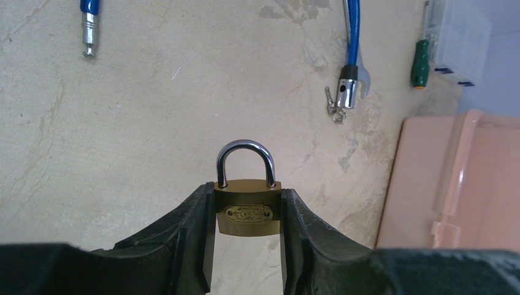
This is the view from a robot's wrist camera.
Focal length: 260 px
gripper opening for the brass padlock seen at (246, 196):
3.4 cm.
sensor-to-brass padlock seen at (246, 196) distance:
13.4 cm.
